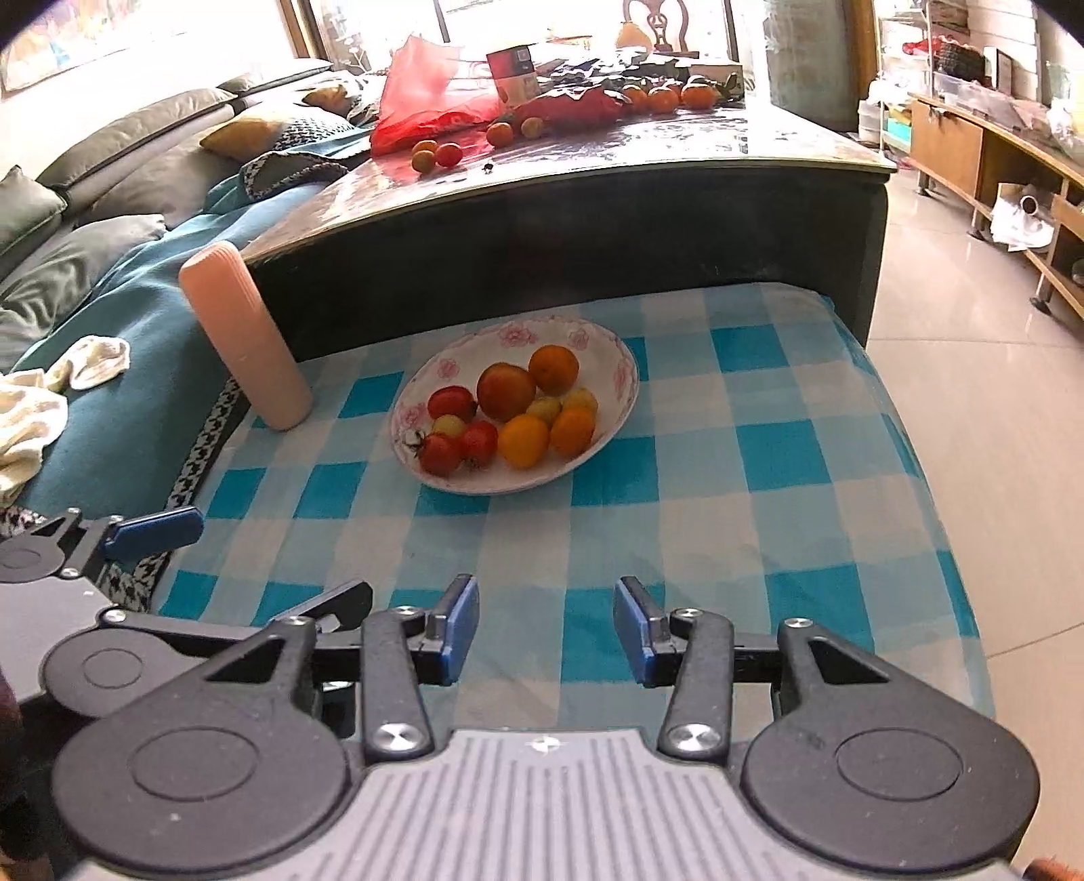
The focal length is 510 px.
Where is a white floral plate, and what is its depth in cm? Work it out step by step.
Location: (608, 368)
Endpoints: (390, 439), (638, 373)
Span in pixels = √((638 - 390)² + (439 - 373)²) = 257 px
True span ≈ 17.7 cm
Distance from the camera = focal length · true span / span in pixels = 510 · 17.7 / 257 = 35.1 cm
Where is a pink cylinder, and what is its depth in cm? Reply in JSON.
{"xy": [216, 282], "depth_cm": 31.8}
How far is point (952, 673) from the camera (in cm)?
18.0
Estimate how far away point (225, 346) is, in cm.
35.5
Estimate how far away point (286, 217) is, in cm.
50.5
